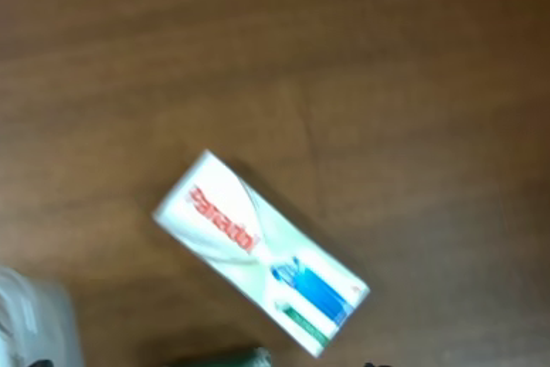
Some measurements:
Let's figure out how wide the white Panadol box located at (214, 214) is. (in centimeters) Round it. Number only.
5
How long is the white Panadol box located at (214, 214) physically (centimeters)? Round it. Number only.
12
